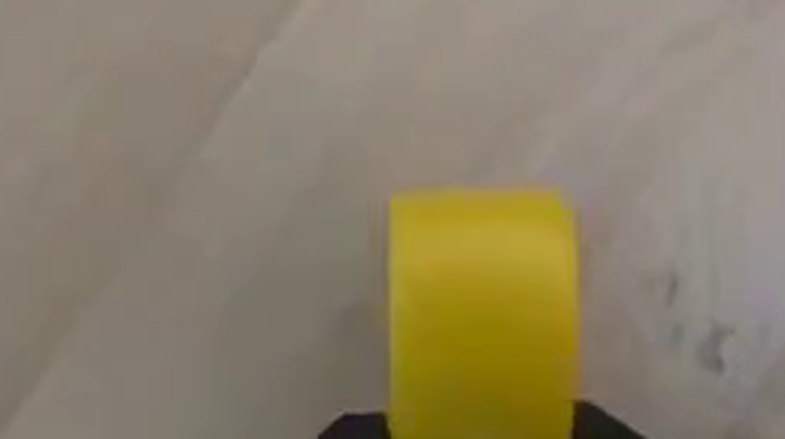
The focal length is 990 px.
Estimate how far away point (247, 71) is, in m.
0.12
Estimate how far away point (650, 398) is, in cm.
10.9
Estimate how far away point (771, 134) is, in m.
0.11
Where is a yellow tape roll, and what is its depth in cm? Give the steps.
Position in the image: (483, 319)
Edges: (392, 376), (574, 376)
Size in the image = 574 - 392 = 182 px
Real size ≈ 1.7 cm
Depth = focal length × real size / size in the image = 990 × 1.7 / 182 = 9.2 cm
